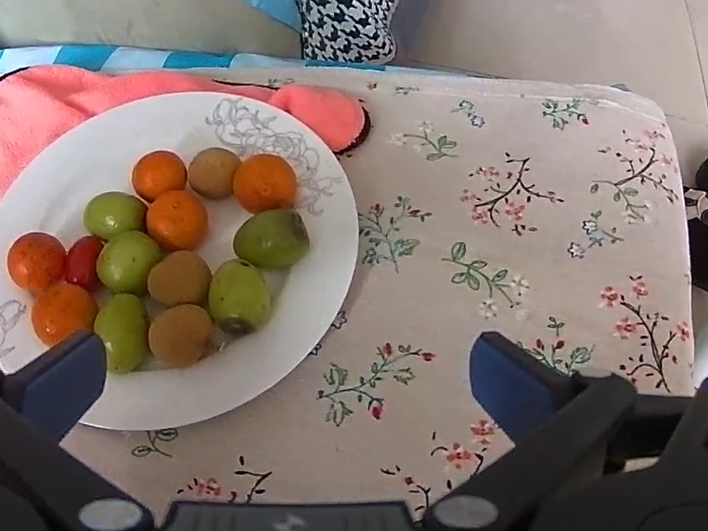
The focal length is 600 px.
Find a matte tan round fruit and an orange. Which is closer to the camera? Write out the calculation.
Matte tan round fruit: at (180, 337), depth ≈ 25.1 cm
Orange: at (265, 183), depth ≈ 29.3 cm
Compare the depths: 25.1 < 29.3
Closer to the camera: matte tan round fruit
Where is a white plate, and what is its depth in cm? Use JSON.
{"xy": [91, 161], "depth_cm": 34.2}
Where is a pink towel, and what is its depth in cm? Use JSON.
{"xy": [1, 129], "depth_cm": 36.4}
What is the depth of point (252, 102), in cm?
34.7
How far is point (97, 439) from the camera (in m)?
0.24
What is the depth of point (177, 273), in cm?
26.8
